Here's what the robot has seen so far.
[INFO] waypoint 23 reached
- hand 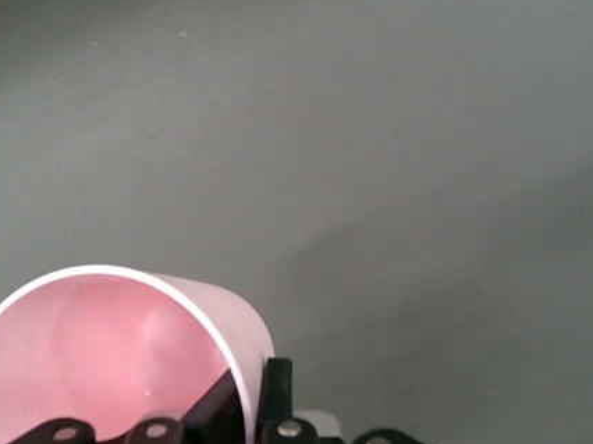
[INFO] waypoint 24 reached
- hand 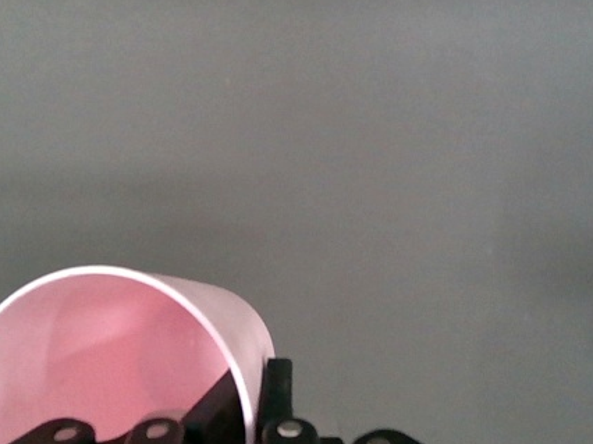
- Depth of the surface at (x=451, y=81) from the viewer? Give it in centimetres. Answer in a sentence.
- The estimated depth of the surface at (x=451, y=81) from the camera is 50.1 cm.
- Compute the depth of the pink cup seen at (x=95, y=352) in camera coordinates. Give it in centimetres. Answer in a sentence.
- The estimated depth of the pink cup seen at (x=95, y=352) from the camera is 18.5 cm.
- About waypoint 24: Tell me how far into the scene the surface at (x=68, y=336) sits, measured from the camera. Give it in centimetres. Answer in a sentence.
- The distance from the camera to the surface at (x=68, y=336) is 17.4 cm.
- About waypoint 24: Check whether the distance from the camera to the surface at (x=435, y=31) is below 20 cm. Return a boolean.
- false
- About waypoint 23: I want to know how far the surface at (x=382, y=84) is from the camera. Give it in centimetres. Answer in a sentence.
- The distance between the lens and the surface at (x=382, y=84) is 54.6 cm.
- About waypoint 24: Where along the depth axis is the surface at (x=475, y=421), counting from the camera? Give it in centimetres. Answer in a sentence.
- The z-distance from the camera to the surface at (x=475, y=421) is 61.1 cm.
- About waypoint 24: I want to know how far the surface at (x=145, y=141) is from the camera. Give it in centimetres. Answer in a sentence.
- The depth of the surface at (x=145, y=141) is 52.5 cm.
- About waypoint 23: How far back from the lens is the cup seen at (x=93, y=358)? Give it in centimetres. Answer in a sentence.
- From where the picture was taken, the cup seen at (x=93, y=358) is about 18.6 cm away.
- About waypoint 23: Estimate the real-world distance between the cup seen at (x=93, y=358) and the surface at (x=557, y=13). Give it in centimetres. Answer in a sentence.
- The estimated distance from the surface at (x=557, y=13) to the cup seen at (x=93, y=358) is 51.5 cm.
